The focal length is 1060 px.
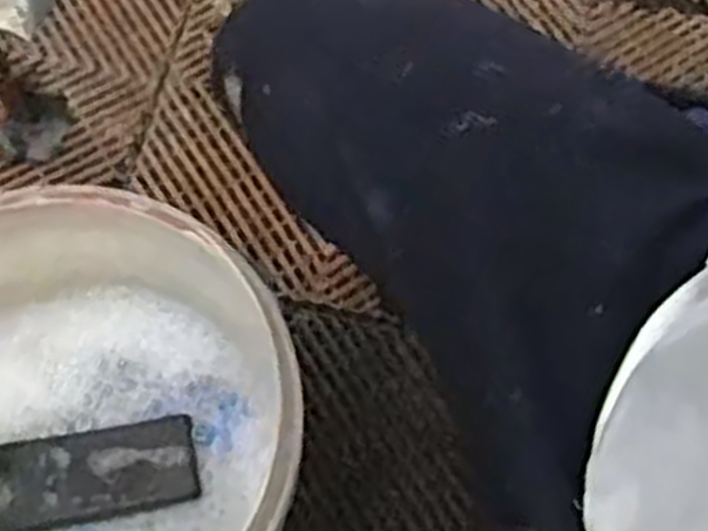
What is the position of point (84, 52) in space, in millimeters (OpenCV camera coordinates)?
(-270, -213, 1064)

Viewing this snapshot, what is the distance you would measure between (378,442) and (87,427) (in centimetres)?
27.1

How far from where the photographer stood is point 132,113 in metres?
1.04

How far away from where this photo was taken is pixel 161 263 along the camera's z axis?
73.2 centimetres

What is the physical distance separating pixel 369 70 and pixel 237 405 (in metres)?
0.27

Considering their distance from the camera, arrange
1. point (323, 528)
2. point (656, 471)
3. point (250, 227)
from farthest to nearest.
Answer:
point (250, 227), point (323, 528), point (656, 471)

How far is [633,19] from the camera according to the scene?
108.8cm

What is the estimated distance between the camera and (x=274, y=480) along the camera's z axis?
616 millimetres

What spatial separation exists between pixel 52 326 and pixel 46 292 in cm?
2.5

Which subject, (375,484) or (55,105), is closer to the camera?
(375,484)

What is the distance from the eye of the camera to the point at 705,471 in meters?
0.44

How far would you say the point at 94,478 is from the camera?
0.74 m

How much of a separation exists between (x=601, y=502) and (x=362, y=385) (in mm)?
438

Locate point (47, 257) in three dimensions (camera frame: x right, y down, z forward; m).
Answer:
(-0.211, -0.005, 0.735)

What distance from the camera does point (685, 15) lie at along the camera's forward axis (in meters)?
1.09

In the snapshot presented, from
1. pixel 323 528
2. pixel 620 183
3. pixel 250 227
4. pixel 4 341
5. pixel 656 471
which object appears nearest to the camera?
pixel 656 471

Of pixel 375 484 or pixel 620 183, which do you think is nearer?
pixel 620 183

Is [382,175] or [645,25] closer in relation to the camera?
[382,175]

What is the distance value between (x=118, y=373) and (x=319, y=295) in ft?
0.80

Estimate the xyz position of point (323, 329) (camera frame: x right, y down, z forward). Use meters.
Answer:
(-0.027, 0.057, 0.955)

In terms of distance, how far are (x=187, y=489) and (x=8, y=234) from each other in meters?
0.21

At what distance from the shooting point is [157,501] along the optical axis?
739 mm

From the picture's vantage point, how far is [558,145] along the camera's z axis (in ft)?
2.00
